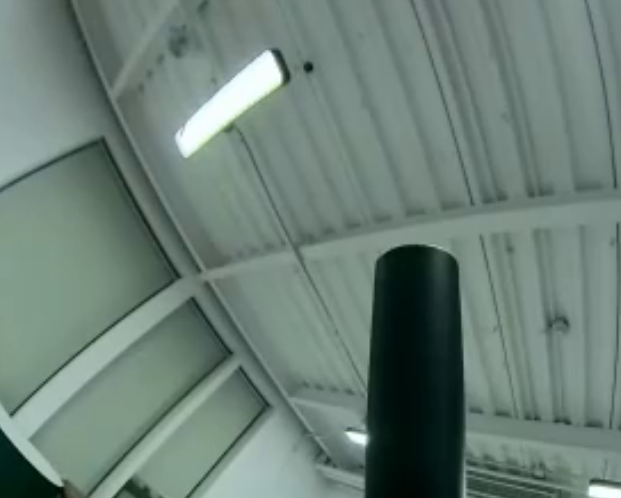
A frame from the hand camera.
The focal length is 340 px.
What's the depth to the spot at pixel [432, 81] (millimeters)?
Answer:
About 1690 millimeters.
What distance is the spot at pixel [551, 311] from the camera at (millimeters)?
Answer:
About 1689 millimeters.
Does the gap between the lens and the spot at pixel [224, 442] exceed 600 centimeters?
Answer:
No.
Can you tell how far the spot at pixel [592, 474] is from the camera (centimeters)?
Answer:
About 182.2 centimeters.
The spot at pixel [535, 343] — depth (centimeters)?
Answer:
About 184.1 centimeters.
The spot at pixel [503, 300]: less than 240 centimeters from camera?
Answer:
Yes.
